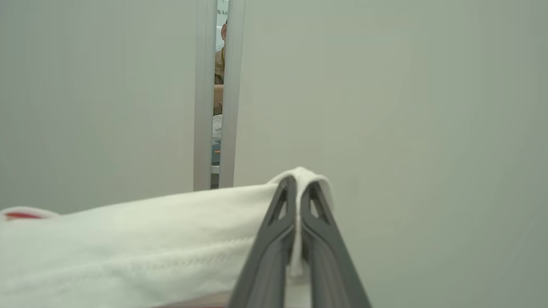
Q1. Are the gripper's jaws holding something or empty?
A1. Holding something

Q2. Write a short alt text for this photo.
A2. A grey gripper pinches a piece of white fabric in front of pale, plain panels.

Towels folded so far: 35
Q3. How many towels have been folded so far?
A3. 35 towels

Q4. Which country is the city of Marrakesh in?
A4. Marrakesh is in Morocco.

Q5. Please tell me the depth of the point @ (220, 68) as seen from the camera. I need it in cm.
A5. 56 centimetres

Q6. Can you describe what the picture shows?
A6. A gripper holds a white cloth with a bit of red at the far left, in front of pale panels with a narrow gap between them.

Q7. Estimate how far the point @ (220, 68) lies from pixel (36, 133) in the physical scene. I need it in cm.
A7. 40 centimetres

Q8. Distance of pixel (177, 99) from the lens? I need it in cm.
A8. 57 centimetres

